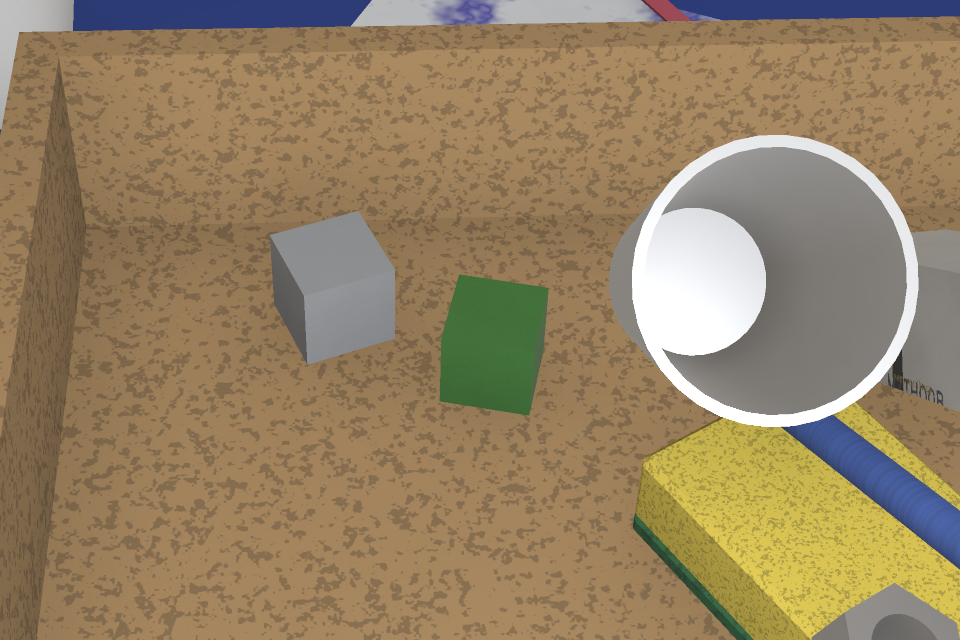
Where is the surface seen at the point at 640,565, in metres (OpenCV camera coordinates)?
(0.047, 0.071, 0.511)

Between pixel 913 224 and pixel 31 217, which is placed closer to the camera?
pixel 31 217

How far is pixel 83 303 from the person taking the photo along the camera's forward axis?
580 millimetres

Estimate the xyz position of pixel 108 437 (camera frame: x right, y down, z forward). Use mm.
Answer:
(-114, 36, 539)

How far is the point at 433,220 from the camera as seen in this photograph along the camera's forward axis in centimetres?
61.6

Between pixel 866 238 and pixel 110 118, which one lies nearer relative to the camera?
pixel 866 238

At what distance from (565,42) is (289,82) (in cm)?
9.1

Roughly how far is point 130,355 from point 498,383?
12.0 centimetres

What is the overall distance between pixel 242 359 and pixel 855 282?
20.2 centimetres

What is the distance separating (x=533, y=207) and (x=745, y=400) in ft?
0.587

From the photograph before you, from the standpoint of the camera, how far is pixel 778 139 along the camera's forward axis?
0.435m

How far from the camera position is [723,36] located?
577 millimetres

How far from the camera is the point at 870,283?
0.460 meters

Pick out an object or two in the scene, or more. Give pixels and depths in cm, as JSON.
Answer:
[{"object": "block", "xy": [493, 344], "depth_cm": 53.3}]

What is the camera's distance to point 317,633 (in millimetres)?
490

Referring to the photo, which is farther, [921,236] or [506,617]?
[921,236]

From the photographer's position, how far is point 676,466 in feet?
1.632

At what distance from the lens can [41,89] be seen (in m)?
0.544
